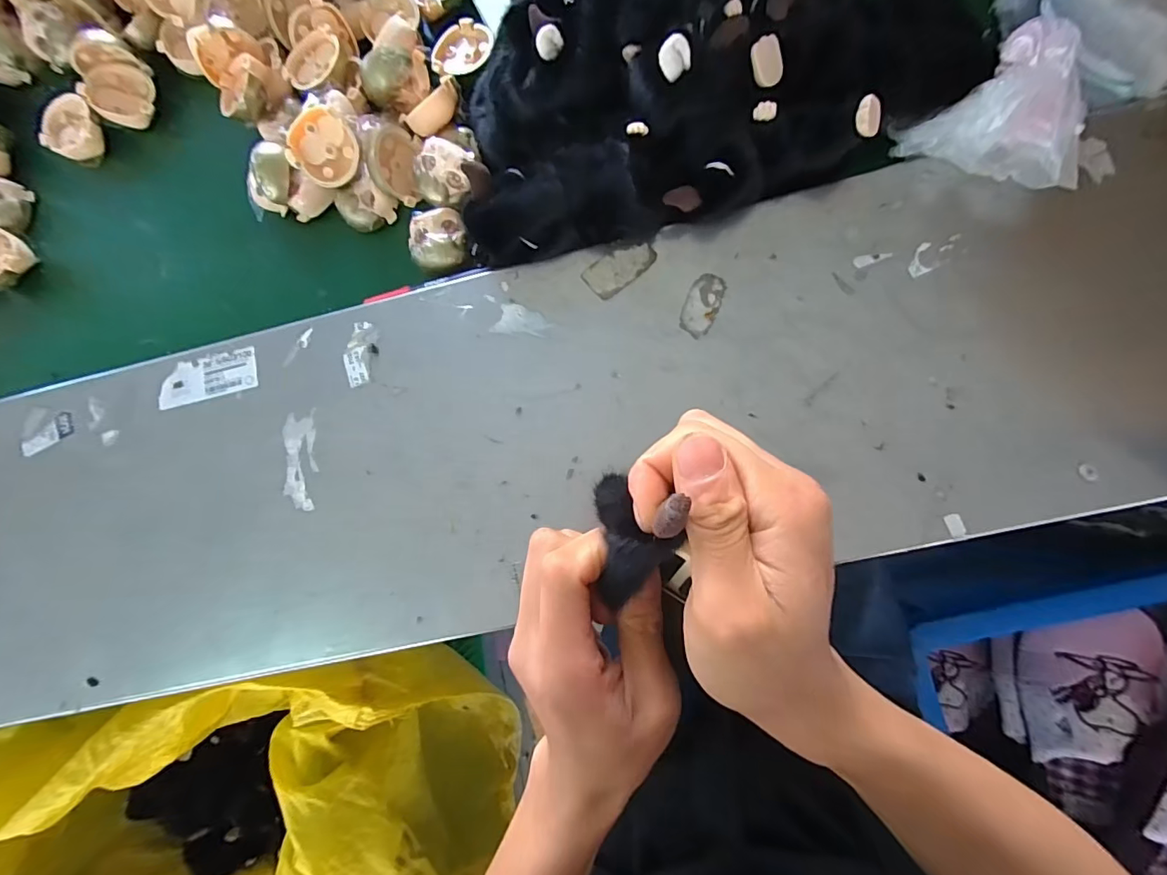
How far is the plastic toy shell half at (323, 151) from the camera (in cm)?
35.8
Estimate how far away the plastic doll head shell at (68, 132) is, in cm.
41.9
